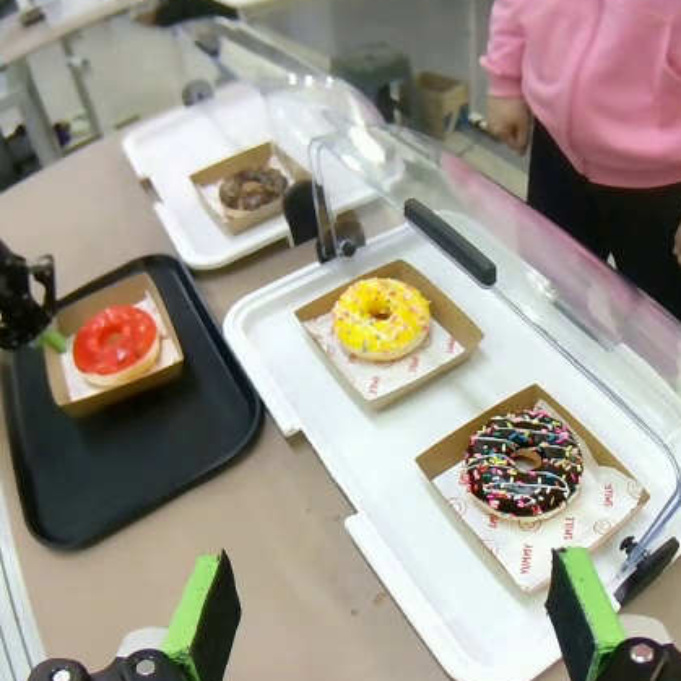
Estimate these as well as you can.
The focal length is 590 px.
Question: Compared with the red-glazed donut at x=116, y=342, which side edge of the frame is the yellow donut at x=381, y=316 closer to, right or left?
Answer: right

Question: From the camera's view, the space between the red-glazed donut at x=116, y=342 and the yellow donut at x=381, y=316 lies on which side of the red-glazed donut at x=116, y=342, right or left?
Answer: right

